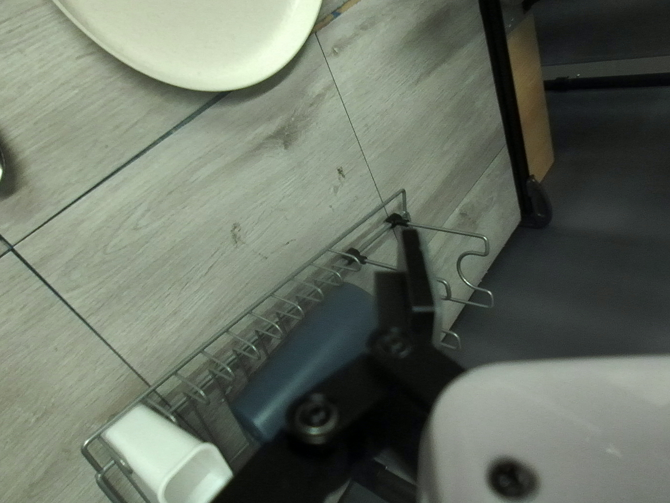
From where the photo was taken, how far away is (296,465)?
0.092 m

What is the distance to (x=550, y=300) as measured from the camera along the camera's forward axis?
29.60 inches

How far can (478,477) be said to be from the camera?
0.067 meters

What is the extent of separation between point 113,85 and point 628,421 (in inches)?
14.33

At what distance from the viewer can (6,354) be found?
12.98 inches

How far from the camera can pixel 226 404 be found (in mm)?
454

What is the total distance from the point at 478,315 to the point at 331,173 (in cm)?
40.9

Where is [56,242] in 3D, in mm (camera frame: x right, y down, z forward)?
(-183, -6, 339)

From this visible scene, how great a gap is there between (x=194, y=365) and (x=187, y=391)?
0.073 ft

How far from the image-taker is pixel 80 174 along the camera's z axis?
1.122ft

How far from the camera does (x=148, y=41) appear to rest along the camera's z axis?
1.175ft

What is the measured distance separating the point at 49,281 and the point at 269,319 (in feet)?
0.636

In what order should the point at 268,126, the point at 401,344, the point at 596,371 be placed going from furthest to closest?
the point at 268,126, the point at 401,344, the point at 596,371

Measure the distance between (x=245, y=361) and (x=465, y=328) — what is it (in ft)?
1.421

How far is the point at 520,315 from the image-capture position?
76.0 cm

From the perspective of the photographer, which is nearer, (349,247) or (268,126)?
(268,126)

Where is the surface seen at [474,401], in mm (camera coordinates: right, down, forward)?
(22, 23, 77)

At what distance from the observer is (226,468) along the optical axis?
341 millimetres

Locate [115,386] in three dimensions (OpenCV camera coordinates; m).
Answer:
(-0.164, 0.102, 0.386)

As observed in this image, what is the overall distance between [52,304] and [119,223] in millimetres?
69

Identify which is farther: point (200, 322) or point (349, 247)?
point (349, 247)

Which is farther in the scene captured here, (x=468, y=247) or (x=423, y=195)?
(x=468, y=247)

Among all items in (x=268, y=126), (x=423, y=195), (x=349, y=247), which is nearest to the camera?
(x=268, y=126)
